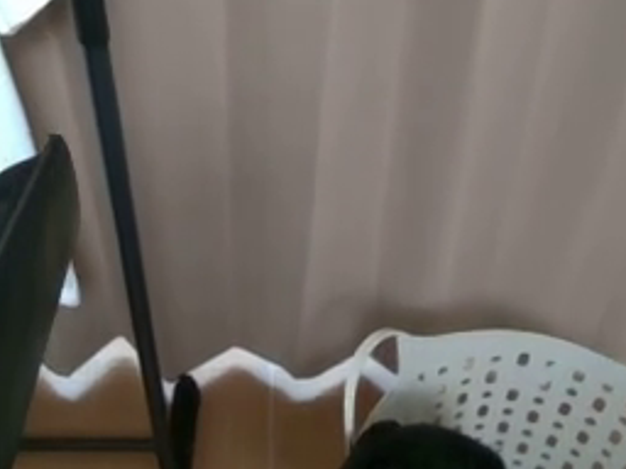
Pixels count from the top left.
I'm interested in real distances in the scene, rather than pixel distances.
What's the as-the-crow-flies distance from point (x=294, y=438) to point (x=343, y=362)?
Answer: 139mm
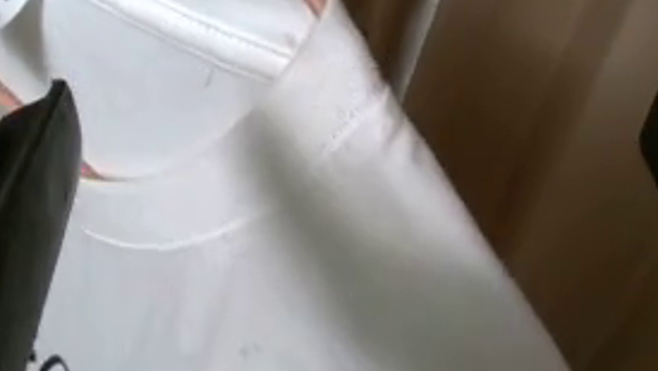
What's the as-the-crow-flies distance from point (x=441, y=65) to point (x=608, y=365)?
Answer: 300mm
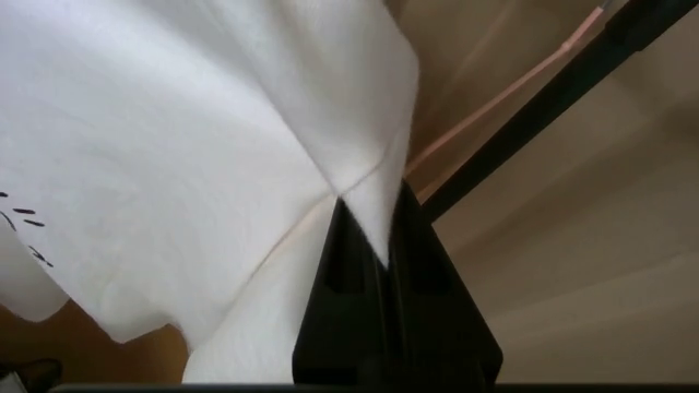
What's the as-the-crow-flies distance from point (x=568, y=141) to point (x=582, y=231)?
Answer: 122mm
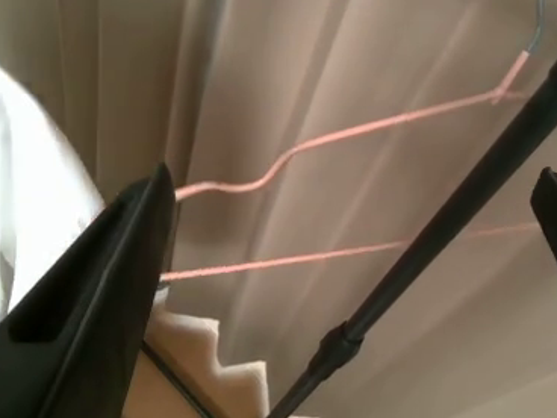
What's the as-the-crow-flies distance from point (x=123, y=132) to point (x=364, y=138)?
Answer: 583mm
